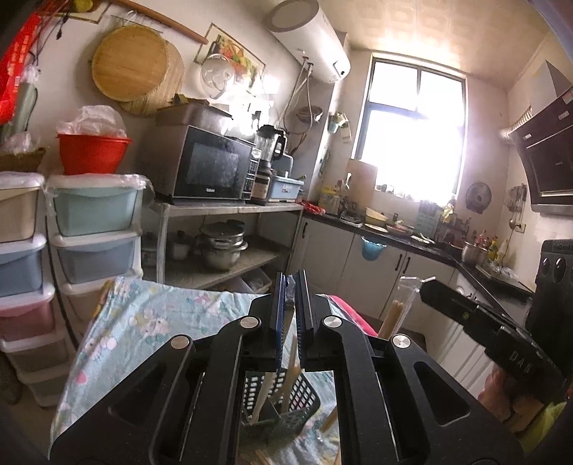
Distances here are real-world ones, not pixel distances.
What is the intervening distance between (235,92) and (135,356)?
1405 millimetres

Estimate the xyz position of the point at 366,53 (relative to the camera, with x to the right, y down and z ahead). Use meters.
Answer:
(0.909, -1.972, 1.783)

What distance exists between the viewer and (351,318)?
66.0 cm

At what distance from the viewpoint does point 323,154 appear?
199.2 centimetres

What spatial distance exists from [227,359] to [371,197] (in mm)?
2076

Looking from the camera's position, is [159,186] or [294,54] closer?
[159,186]

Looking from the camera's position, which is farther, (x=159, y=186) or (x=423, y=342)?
(x=423, y=342)

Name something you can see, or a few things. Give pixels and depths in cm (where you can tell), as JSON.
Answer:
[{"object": "dark mesh basket", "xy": [301, 397]}, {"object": "microwave", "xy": [211, 166], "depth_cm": 80.1}, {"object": "basket stand pastel drawers", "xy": [96, 229], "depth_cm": 48.0}]

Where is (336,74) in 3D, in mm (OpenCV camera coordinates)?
(440, -1343, 1548)

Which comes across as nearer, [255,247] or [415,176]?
[255,247]

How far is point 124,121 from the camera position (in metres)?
0.67

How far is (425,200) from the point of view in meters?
1.74

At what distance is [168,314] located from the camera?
1.552ft

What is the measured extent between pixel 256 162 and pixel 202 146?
0.36 metres

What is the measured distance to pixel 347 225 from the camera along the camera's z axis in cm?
155.4

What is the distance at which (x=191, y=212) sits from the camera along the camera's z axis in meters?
0.74

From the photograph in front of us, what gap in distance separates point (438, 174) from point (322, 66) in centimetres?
144.6

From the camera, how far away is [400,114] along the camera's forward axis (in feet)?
6.08
